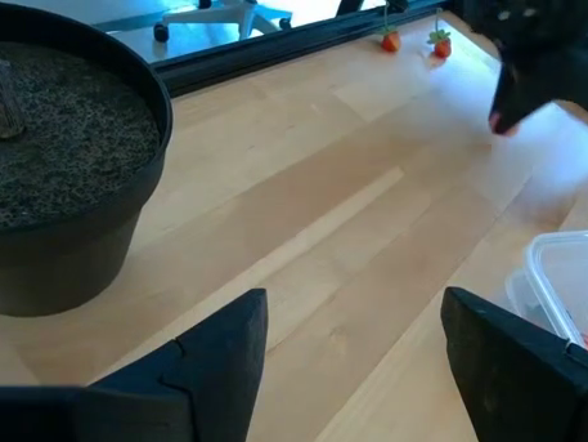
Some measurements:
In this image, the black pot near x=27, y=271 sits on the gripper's left.
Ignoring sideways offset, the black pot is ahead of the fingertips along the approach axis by 4 cm.
